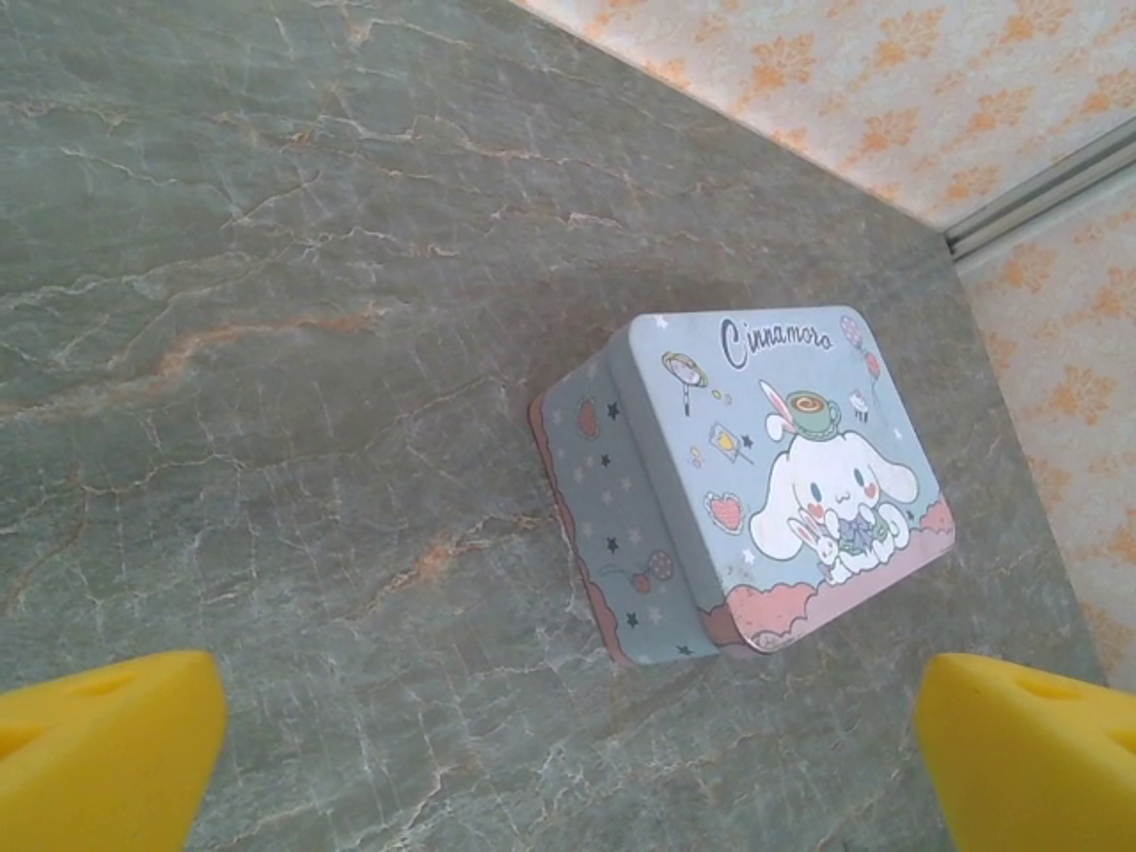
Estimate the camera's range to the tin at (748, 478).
Around 0.260 metres.

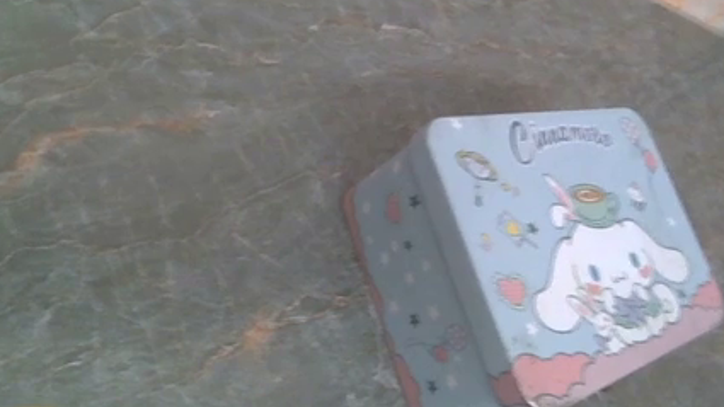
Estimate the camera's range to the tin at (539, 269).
Around 0.285 metres.

